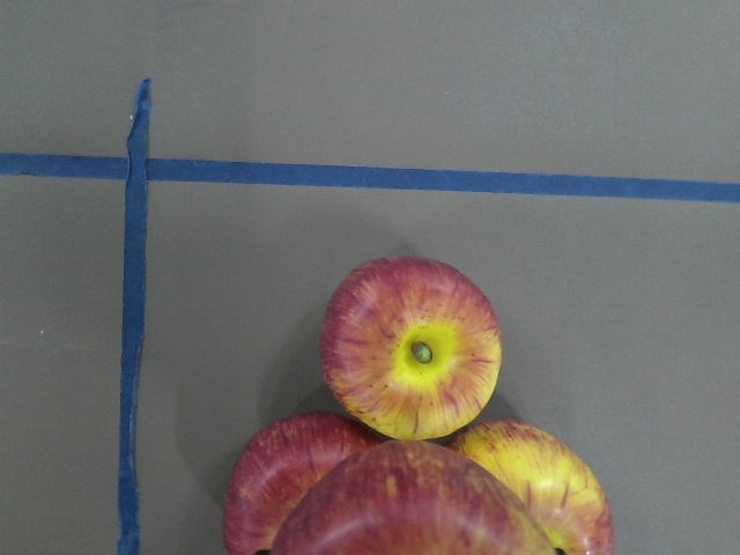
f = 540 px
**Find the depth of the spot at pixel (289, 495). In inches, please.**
About 7.3 inches.

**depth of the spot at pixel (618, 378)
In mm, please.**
About 249 millimeters.

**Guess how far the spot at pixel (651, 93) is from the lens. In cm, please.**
About 25.1 centimeters.

